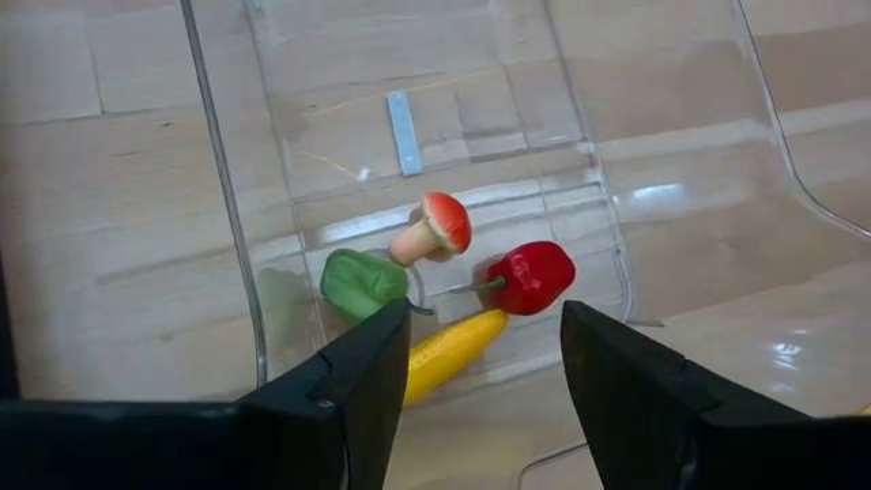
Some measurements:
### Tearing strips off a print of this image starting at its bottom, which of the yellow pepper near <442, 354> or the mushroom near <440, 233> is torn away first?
the yellow pepper

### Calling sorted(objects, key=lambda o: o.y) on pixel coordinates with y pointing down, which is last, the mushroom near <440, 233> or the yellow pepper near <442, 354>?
the yellow pepper

